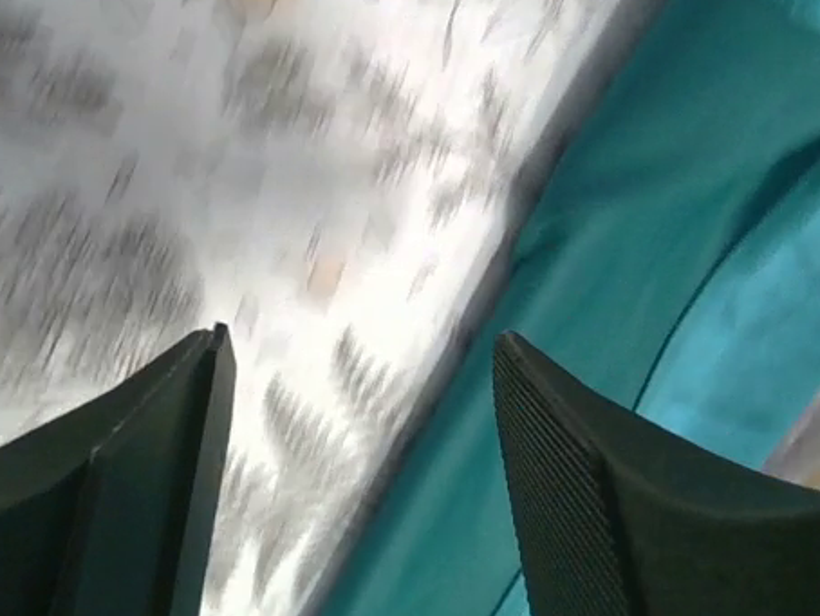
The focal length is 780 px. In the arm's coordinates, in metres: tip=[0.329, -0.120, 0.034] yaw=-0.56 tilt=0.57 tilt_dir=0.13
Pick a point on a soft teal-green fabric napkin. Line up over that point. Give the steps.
Soft teal-green fabric napkin: at (734, 156)
Where the gripper would land: (311, 280)
Offset right in the picture ≈ 0.103 m
Offset up in the picture ≈ 0.016 m
Picture right, in the arm's axes = (cos(yaw), sin(yaw)) = (cos(-0.56), sin(-0.56)) = (0.847, -0.531)
Picture up, in the arm's axes = (-sin(yaw), cos(yaw)) = (0.531, 0.847)
Move = offset right × picture right + offset up × picture up = 0.103 × (0.847, -0.531) + 0.016 × (0.531, 0.847) = (0.096, -0.041) m
Goal = tip + move = (0.329, -0.120) + (0.096, -0.041) = (0.425, -0.161) m
Distance to move = √(0.096² + (-0.041)²) = 0.104 m
Lined up before moving (within 0.02 m)? 0.104 ≥ 0.02, so no
